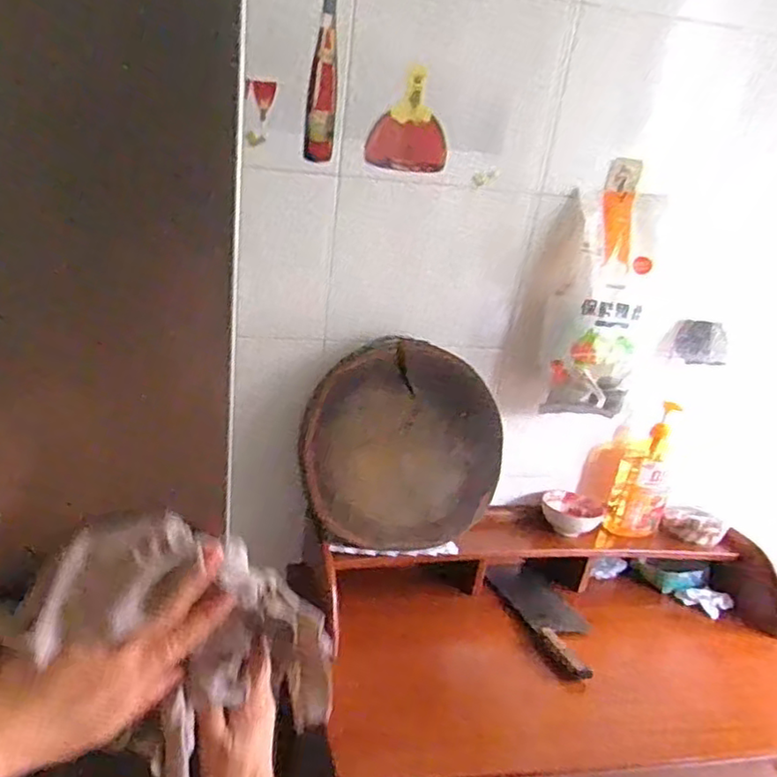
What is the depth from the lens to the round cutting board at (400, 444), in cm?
105.1
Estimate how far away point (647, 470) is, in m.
1.140
